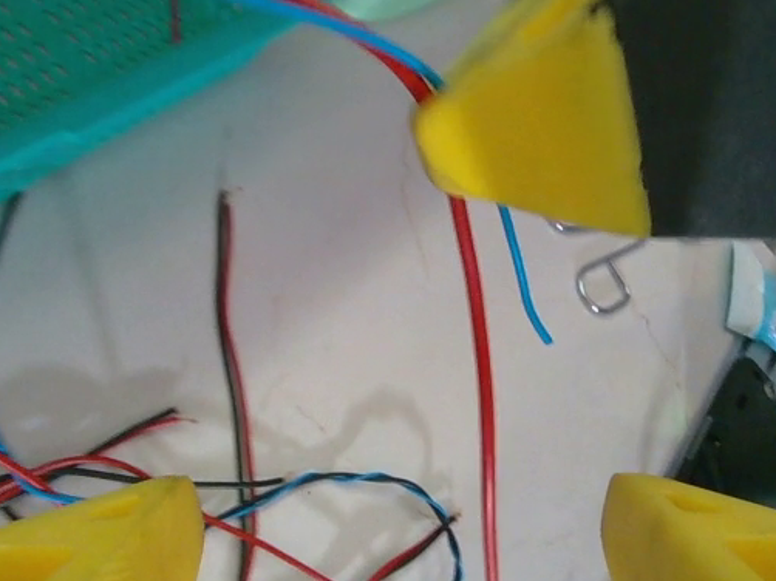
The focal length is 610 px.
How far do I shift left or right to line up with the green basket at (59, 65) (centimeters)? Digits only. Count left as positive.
19.0
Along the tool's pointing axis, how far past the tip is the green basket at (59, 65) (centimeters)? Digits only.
28.6
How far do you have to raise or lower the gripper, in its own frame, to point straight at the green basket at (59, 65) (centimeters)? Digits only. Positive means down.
-3.4
